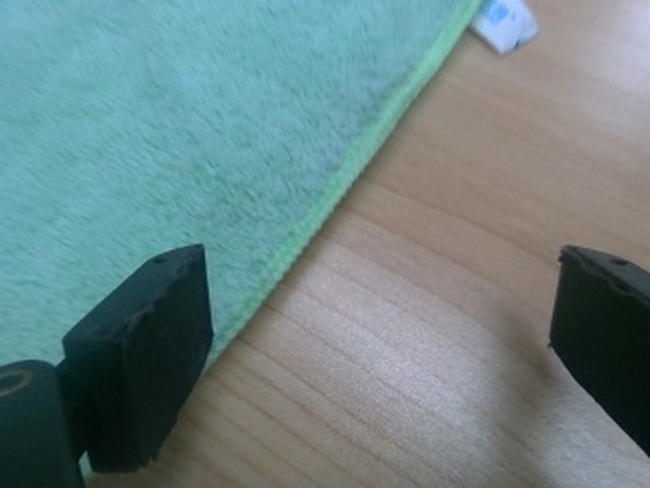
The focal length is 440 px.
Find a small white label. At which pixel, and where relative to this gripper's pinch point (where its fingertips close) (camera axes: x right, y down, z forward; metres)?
(504, 23), offset (0.053, -0.088, 0.047)

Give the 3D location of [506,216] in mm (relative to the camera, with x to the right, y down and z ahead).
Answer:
(51, -8, 122)

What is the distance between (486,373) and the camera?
0.103 meters

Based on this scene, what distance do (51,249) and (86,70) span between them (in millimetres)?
69

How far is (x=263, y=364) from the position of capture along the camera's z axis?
0.107 metres

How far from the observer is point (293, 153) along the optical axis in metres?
0.135

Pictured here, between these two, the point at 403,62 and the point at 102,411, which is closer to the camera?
the point at 102,411

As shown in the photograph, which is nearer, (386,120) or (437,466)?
(437,466)

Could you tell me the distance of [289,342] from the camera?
10.9 cm

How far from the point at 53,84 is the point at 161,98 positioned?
0.038m

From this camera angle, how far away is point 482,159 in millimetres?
131

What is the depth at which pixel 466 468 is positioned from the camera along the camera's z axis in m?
0.095

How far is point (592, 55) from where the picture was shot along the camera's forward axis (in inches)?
5.90

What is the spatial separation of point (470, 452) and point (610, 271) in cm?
5.0

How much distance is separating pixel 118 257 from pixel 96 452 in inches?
2.59

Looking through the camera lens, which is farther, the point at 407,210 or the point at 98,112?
the point at 98,112

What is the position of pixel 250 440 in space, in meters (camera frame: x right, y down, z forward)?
(-0.016, 0.044, 0.099)

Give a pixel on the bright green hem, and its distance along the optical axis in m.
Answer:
[360,169], 0.131 m

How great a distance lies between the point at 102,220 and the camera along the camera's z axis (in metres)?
0.126
